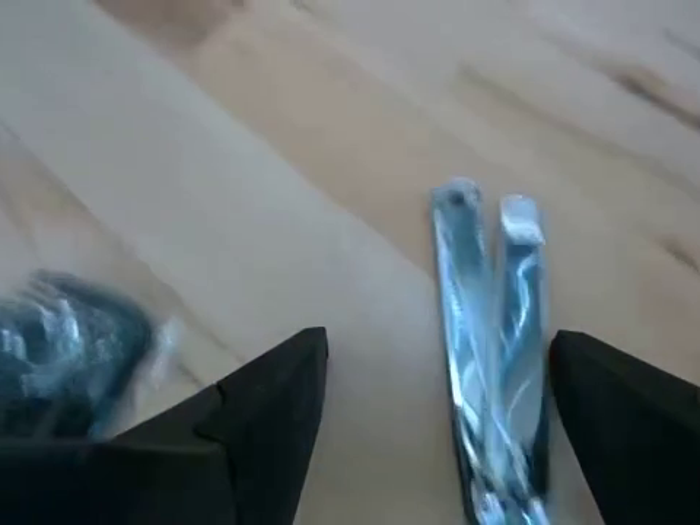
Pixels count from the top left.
<question>Give the horizontal offset in the image from the fingertips to the dark grey mini bottle at 29,350. Measure in centimeters.</question>
<answer>About 8.9 centimetres left, I think.</answer>
